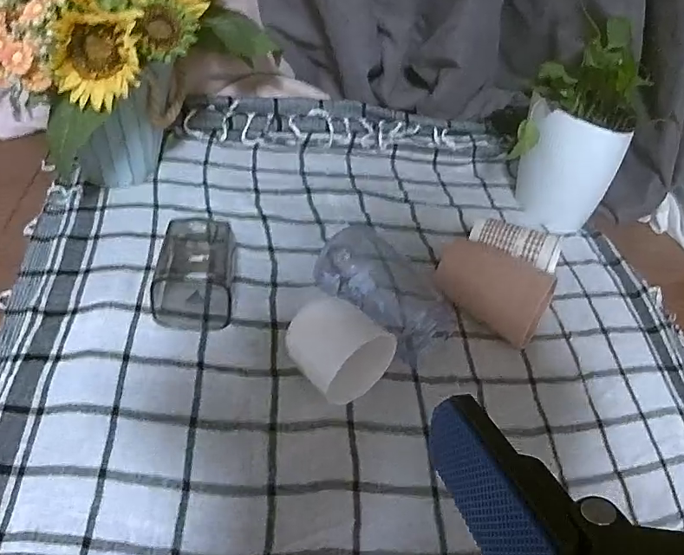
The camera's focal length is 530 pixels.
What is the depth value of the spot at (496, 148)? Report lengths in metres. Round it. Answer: about 0.75 m
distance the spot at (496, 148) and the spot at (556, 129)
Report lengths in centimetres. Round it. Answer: about 18 cm
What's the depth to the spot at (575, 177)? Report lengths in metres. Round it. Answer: about 0.59 m
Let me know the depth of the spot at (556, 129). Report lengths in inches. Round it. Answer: about 22 in
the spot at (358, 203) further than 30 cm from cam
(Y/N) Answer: Y
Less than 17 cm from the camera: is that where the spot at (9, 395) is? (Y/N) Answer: N
